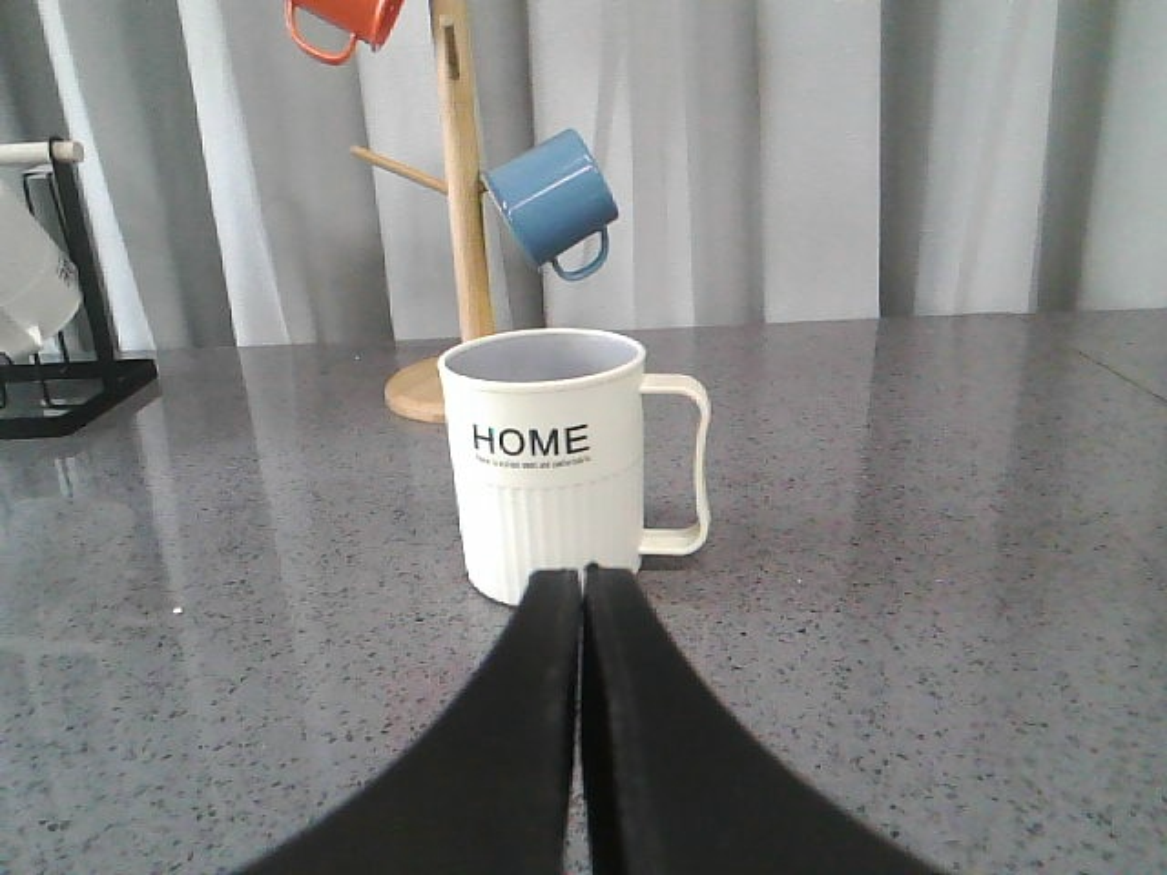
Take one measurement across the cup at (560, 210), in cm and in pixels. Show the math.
Real size ≈ 6.8 cm
Opposite edges: (514, 235), (608, 186)
Size in the image = sqrt((608 - 514)^2 + (235 - 186)^2) = 106 px
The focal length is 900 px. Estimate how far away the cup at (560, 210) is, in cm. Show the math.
Distance = focal length * real size / size in the image = 900 * 6.8 / 106 = 57.7 cm
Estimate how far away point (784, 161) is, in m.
0.710
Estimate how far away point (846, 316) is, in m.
0.752
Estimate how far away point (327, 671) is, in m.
0.331
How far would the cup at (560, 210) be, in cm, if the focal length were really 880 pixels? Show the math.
Distance = focal length * real size / size in the image = 880 * 6.8 / 106 = 56.5 cm
